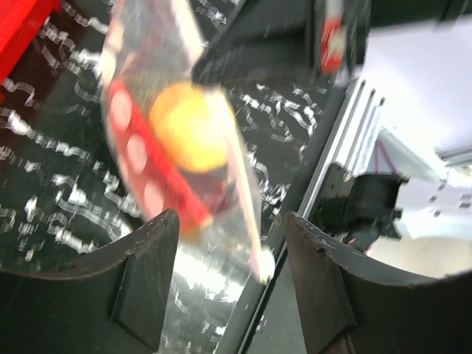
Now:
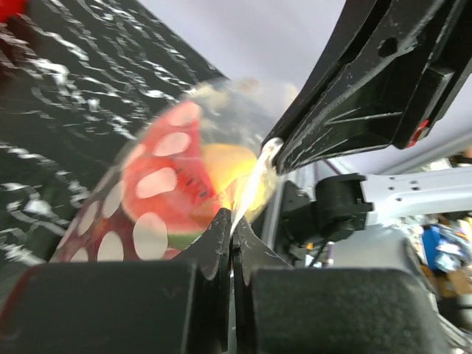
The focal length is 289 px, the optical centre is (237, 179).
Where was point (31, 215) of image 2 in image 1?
[72, 204]
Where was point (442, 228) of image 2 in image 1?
out of view
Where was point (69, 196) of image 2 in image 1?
[103, 186]
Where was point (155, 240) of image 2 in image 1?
hidden
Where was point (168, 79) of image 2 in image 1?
hidden
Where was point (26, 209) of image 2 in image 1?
[68, 198]
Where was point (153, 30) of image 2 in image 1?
out of view
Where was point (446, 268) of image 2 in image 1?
out of view
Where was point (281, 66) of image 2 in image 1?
hidden
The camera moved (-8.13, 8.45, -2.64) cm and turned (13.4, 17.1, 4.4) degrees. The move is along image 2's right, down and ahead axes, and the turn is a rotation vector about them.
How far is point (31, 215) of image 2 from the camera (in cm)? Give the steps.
Match in image 1: (72, 204)
Lens distortion: small
With the camera's turn undone = (72, 204) rotated by (-13.4, -17.1, -4.4) degrees = (-82, 314)
Disparity in x = -82 − 31 = -113 px
Pixels from centre = -82 − 237 = -319 px
Depth = (focal length × move right − pixels from centre × move ahead) ÷ disparity = (289 × (-8.13) − (-319) × (-2.64)) ÷ (-113) = (-2349.57 − 842.16) ÷ (-113) = -3191.73 ÷ (-113) = 28.2 cm
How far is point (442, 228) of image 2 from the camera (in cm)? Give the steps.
Match in image 1: out of view, so can't triangulate
Depth ≈ 280.8 cm
